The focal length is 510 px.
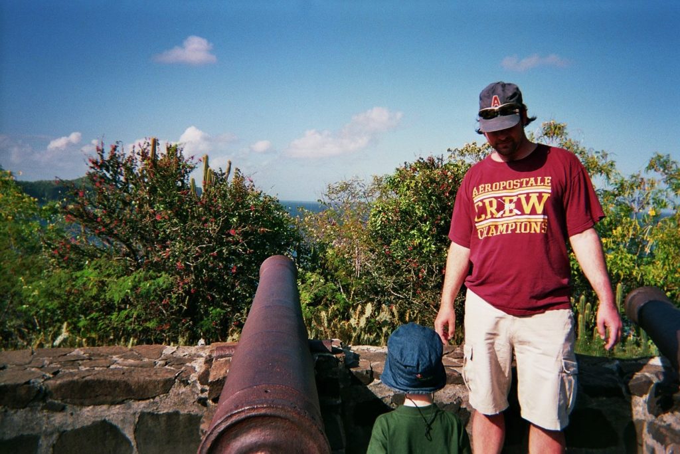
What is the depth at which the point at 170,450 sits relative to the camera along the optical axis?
10.1ft

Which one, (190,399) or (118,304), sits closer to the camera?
(190,399)

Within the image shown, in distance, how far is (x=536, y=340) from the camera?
2.45m

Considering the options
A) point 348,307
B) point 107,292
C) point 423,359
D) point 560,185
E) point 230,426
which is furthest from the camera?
point 348,307

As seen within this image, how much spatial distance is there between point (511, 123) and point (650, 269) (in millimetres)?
6491

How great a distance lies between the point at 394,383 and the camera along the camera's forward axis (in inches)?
77.2

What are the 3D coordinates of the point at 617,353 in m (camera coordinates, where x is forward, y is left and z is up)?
(5.07, -2.77, -1.27)

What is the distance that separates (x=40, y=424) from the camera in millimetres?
3041

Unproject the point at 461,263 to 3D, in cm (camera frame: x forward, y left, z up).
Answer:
(278, -67, -20)

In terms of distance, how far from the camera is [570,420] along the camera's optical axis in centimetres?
313

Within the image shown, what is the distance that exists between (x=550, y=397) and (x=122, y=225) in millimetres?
5203

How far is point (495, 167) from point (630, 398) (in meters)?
1.76

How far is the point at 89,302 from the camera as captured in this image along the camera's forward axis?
5.52 metres

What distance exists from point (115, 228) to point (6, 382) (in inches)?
128

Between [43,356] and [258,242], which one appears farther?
[258,242]

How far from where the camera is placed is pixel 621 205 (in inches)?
399

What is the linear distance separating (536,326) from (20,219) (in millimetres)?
8165

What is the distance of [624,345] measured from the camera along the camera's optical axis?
19.1 feet

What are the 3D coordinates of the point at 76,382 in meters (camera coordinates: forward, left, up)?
(3.07, 1.60, -0.94)

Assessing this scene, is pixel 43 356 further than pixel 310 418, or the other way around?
pixel 43 356

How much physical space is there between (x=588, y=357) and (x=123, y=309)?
4.73 meters

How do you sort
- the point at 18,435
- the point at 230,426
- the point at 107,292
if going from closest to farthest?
the point at 230,426 → the point at 18,435 → the point at 107,292

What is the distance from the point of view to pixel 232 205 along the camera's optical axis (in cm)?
644
